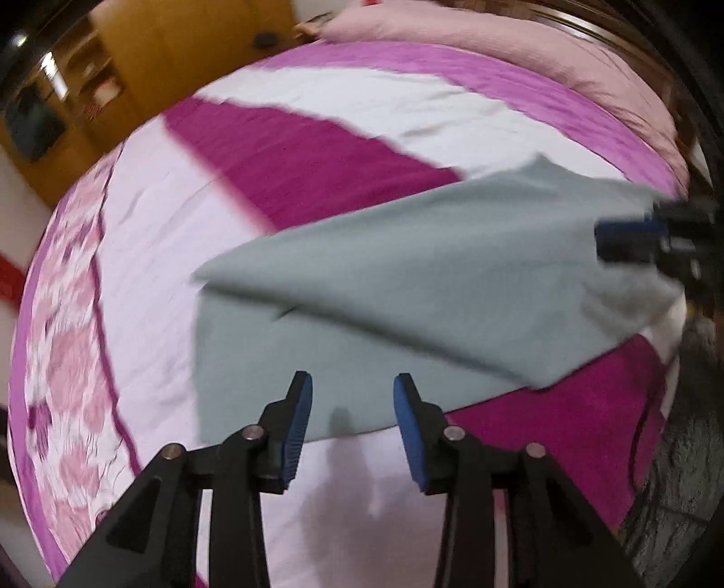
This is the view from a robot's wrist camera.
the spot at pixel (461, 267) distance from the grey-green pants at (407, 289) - 4.5 cm
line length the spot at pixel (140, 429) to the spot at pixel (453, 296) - 26.5 cm
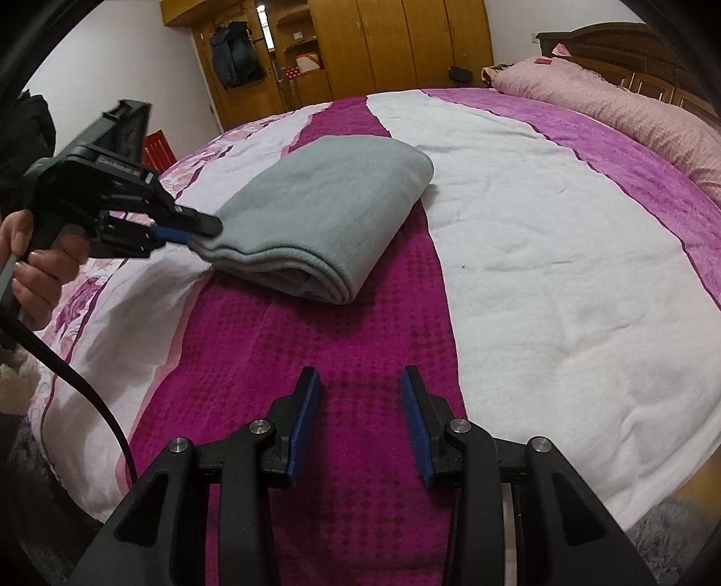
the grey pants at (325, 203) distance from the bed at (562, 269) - 15.7 cm
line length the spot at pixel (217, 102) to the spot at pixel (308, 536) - 377.9 cm
